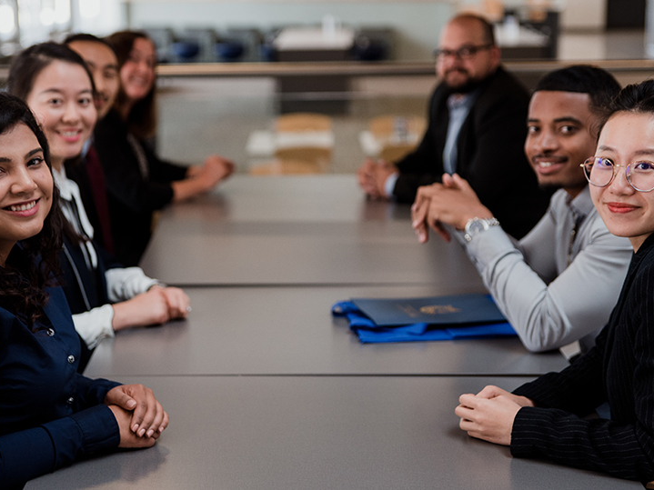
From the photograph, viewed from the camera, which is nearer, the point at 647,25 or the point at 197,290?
the point at 197,290

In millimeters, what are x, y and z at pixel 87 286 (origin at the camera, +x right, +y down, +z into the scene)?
(-563, 99, 1828)

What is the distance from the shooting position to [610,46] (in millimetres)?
14823

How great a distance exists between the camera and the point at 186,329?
1.70 meters

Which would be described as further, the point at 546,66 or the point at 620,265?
the point at 546,66

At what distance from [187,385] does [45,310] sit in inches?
11.5

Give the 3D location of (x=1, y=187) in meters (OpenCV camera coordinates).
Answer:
(-0.48, -0.08, 1.13)

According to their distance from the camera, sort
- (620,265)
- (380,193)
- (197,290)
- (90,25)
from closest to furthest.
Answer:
1. (620,265)
2. (197,290)
3. (380,193)
4. (90,25)

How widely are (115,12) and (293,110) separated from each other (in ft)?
32.1

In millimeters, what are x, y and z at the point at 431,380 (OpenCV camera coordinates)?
(191, 247, 1438)

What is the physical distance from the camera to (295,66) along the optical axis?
343 cm

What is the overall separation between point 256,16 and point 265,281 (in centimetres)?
1092

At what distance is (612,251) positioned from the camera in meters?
1.56

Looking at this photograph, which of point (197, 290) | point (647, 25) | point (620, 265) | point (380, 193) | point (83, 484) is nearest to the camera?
point (83, 484)

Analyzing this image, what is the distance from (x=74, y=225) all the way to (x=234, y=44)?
33.0ft

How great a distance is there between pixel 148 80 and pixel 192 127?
1.17 meters

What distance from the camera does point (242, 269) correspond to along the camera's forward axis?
2150 mm

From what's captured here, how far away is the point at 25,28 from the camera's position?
34.6ft

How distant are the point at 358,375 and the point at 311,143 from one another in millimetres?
3369

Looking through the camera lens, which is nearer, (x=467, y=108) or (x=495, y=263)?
(x=495, y=263)

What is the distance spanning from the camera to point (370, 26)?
12014 millimetres

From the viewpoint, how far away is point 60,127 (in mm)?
1988

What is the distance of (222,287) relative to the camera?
2.00 meters
